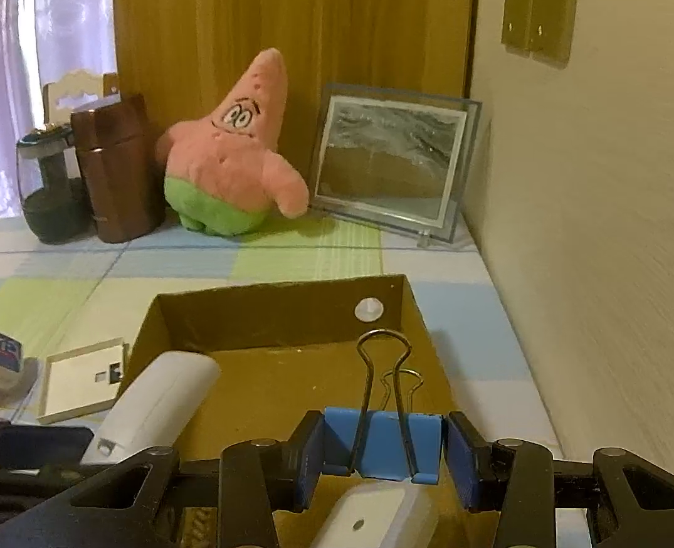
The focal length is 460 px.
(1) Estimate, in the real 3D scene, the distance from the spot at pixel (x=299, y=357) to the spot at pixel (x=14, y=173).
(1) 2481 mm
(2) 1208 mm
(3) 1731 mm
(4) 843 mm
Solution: 3
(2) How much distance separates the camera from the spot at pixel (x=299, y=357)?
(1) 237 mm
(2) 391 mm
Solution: 2
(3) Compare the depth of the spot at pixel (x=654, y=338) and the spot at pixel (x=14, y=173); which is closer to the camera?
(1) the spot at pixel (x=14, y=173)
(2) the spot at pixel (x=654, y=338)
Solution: 2
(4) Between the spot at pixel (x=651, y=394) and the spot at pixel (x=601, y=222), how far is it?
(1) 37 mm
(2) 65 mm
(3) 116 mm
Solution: 3
